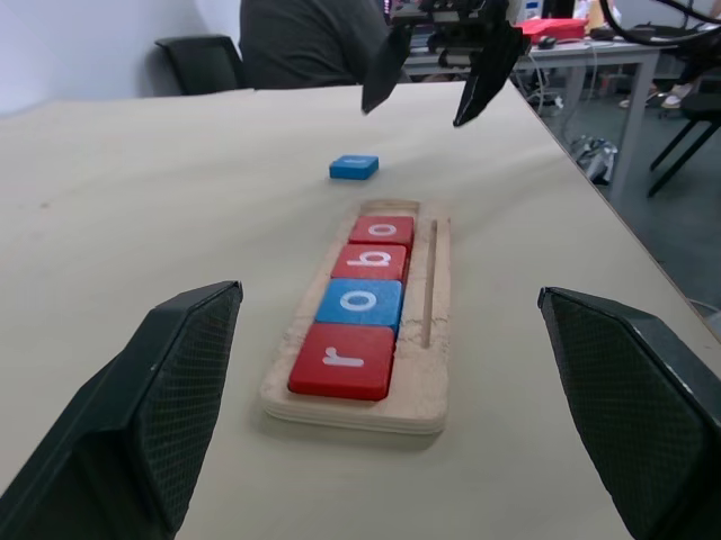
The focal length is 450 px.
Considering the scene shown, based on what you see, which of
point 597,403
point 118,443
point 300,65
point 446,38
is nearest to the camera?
point 118,443

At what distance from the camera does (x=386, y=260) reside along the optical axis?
0.194m

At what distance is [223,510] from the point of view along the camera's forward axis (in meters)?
0.104

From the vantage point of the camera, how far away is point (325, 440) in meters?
0.131

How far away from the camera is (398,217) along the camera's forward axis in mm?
234

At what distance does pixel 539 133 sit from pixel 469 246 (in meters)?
0.204

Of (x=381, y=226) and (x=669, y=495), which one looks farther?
(x=381, y=226)

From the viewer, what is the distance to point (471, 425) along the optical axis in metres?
0.130

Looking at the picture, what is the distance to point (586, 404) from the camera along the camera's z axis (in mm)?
82

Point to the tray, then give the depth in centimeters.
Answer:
[438, 326], 15.8 centimeters

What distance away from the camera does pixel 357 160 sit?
0.324 metres

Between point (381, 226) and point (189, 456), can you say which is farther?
point (381, 226)

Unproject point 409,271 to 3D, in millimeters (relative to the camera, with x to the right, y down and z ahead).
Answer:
(22, -2, 191)

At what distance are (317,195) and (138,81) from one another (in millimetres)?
931

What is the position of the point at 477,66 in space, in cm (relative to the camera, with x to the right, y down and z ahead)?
(8.0, -14.1, 29.4)

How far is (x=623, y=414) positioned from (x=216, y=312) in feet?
0.240

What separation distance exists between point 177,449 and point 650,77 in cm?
154.6

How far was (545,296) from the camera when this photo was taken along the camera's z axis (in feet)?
0.336
